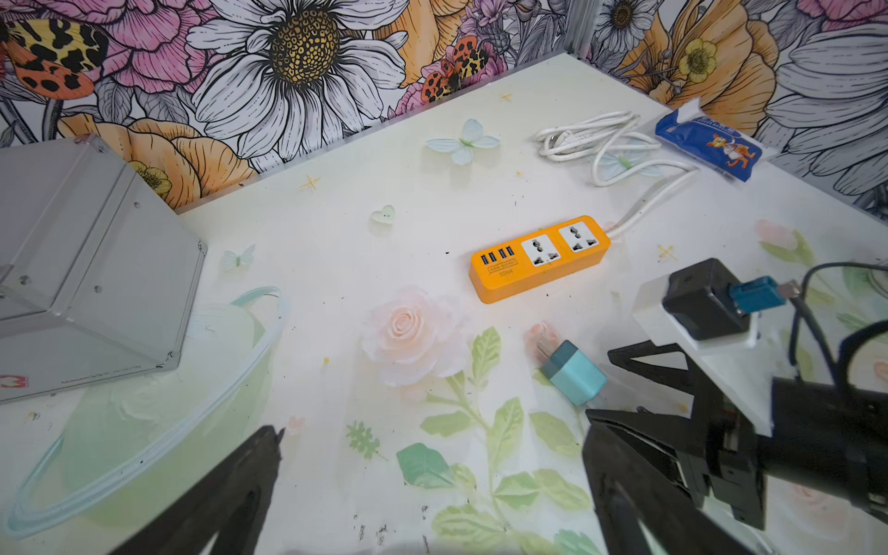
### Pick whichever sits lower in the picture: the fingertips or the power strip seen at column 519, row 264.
the fingertips

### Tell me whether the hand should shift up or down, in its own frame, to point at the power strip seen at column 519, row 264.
down

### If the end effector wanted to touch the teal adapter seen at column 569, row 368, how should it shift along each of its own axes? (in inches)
4.7 to the right / 4.3 down / 5.7 forward

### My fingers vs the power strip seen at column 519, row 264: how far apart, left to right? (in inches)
3.7 to the right

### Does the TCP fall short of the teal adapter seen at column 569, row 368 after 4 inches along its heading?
yes

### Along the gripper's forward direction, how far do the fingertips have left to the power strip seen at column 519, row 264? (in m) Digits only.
0.250

